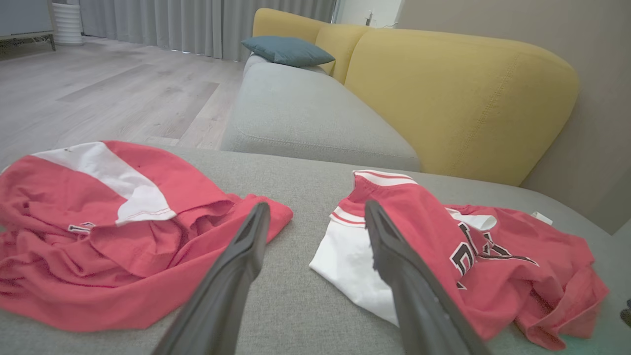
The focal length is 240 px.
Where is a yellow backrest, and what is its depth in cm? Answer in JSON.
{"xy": [472, 94], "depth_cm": 61.1}
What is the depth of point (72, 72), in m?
1.62
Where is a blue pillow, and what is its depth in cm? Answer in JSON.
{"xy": [288, 51], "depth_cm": 150.7}
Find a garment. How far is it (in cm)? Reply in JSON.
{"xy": [119, 220], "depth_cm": 19.0}
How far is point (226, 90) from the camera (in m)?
1.99
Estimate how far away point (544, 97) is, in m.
0.57
